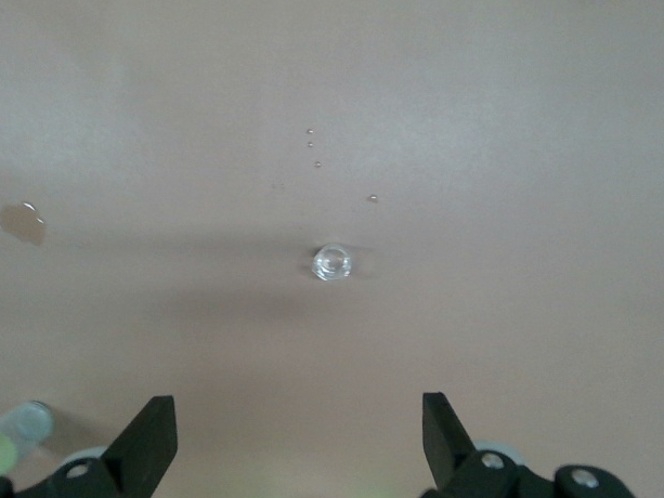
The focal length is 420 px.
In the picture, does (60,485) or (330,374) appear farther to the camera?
(330,374)

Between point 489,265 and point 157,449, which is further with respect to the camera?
point 489,265

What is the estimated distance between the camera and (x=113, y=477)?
0.359 feet

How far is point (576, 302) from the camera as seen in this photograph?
2.094 feet

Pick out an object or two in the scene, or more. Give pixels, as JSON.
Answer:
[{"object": "glass", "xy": [334, 262]}]

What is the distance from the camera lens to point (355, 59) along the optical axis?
0.593m

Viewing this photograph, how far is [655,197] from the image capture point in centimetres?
60.8

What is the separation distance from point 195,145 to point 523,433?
0.688m

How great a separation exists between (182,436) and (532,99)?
761mm

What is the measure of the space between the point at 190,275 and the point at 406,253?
1.107 ft

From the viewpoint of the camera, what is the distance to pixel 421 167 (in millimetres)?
615

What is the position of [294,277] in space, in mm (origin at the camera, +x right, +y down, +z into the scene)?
(-59, 44, 649)

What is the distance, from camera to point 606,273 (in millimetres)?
629

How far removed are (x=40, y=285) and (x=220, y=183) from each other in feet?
1.123

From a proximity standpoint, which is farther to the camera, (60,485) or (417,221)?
(417,221)

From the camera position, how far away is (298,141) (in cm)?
61.5

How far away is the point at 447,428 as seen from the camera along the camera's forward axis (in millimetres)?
124

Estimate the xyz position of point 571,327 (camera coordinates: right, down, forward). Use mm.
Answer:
(369, 121, 645)
